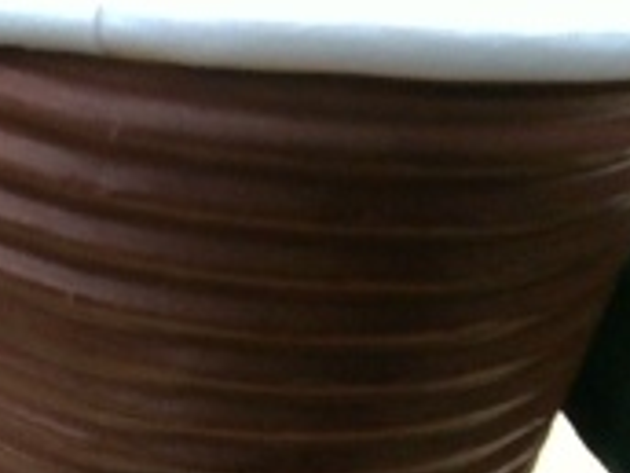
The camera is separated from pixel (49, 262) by 4.9 cm.
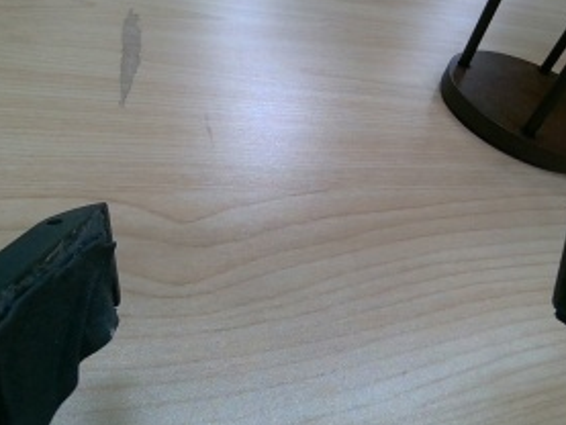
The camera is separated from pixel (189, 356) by 12.1 cm.
